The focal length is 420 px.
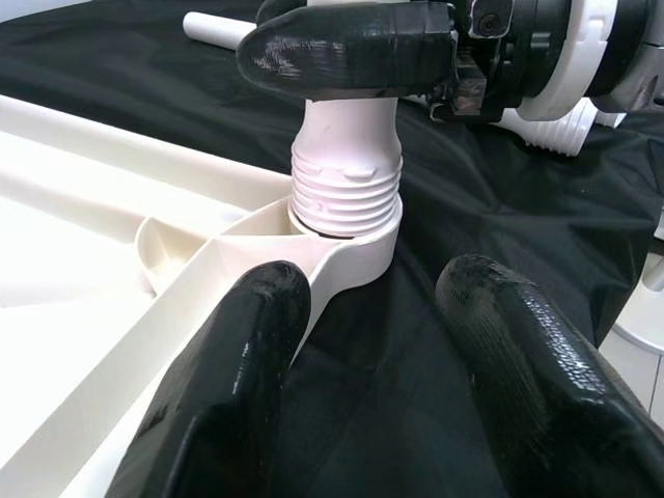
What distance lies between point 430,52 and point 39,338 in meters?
0.19

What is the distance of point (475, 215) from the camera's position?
0.783ft

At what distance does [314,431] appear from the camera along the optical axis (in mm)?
158

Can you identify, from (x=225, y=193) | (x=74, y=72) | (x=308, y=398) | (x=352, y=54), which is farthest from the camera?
(x=74, y=72)

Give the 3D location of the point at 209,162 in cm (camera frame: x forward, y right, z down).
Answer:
(25.3, -7.5, -5.3)

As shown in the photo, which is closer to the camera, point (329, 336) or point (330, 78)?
point (330, 78)

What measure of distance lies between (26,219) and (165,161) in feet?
0.27

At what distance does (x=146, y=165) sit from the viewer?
271 millimetres

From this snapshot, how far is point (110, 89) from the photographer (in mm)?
373

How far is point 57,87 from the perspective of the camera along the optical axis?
382 mm

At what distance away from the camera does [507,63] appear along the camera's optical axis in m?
0.14

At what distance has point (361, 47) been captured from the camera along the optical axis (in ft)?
0.40

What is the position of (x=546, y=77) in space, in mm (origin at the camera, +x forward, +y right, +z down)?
(142, 73, -59)

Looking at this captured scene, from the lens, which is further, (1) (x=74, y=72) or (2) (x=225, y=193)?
(1) (x=74, y=72)

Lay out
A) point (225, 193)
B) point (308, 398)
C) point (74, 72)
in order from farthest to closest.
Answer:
point (74, 72) → point (225, 193) → point (308, 398)

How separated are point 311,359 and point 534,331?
0.416ft

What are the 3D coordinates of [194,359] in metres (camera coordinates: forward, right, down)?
(0.064, -0.021, 0.017)

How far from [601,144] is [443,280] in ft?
0.92

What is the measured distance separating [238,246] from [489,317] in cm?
14.0

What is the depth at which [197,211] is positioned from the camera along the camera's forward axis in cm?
24.7

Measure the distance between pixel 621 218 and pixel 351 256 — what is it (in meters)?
0.17

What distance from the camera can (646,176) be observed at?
277mm

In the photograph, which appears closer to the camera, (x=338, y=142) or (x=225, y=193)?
(x=338, y=142)
